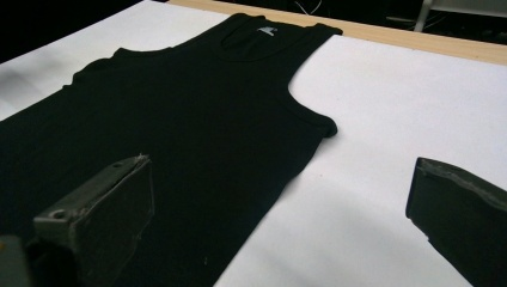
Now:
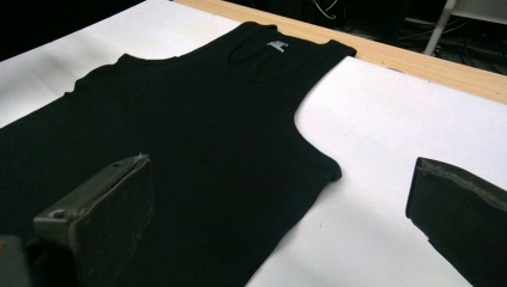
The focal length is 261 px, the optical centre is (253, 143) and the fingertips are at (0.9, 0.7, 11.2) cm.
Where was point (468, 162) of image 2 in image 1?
[454, 111]
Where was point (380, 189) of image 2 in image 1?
[375, 140]
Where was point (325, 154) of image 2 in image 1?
[320, 114]
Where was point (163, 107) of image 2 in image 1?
[160, 89]
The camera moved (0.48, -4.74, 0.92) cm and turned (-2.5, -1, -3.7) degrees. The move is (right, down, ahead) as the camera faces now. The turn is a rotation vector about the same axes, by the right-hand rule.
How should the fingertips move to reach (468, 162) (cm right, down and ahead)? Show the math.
Same point in image 1: (454, 111)
Lens distortion: small
Corrected for the turn = (454, 111) rotated by (2.5, 1, 3.7) degrees = (465, 112)
Parallax in y = 112 − 162 = -50 px
Pixels from centre = 112 − 143 = -31 px
Depth = (focal length × move down − pixels from centre × move ahead) ÷ parallax = (261 × (-4.74) − (-31) × 0.92) ÷ (-50) = (-1237.14 − (-28.52)) ÷ (-50) = -1208.62 ÷ (-50) = 24.2 cm
Right of the camera ≈ 20.2 cm
Down from the camera ≈ 1.7 cm
Offset = (right, down, depth) − fingertips = (20.2, 1.7, 24.2) − (0.9, 0.7, 11.2) = (19.3, 1.0, 13.0) cm
Between the fingers? no
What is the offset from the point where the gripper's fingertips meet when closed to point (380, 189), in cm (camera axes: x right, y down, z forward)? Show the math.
Same point in image 1: (375, 140)
Lens distortion: small
Corrected for the turn = (375, 140) rotated by (2.5, 1, 3.7) degrees = (381, 137)
Parallax in y = 137 − 189 = -52 px
Pixels from centre = 137 − 143 = -6 px
Depth = (focal length × move down − pixels from centre × move ahead) ÷ parallax = (261 × (-4.74) − (-6) × 0.92) ÷ (-52) = (-1237.14 − (-5.52)) ÷ (-52) = -1231.62 ÷ (-52) = 23.7 cm
Right of the camera ≈ 11.7 cm
Down from the camera ≈ 4.2 cm
Offset = (right, down, depth) − fingertips = (11.7, 4.2, 23.7) − (0.9, 0.7, 11.2) = (10.8, 3.5, 12.5) cm
Between the fingers? no
